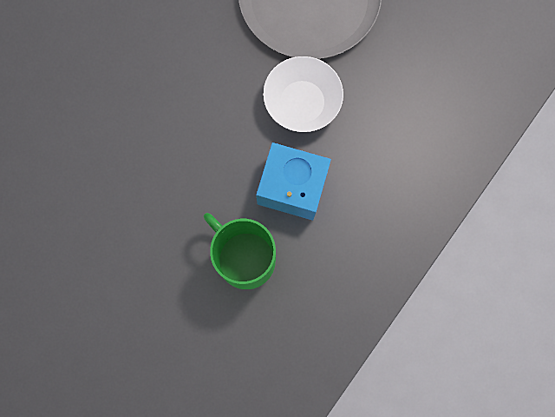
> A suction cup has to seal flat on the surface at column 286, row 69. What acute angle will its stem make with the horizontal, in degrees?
37 deg
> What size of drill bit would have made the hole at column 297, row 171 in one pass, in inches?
1.5 inches
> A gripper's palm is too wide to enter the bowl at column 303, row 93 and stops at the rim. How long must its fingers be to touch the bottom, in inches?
1.3 inches
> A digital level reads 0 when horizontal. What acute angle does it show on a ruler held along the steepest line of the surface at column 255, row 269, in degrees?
0 deg
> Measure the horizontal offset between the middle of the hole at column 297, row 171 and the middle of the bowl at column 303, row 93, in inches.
4.9 inches
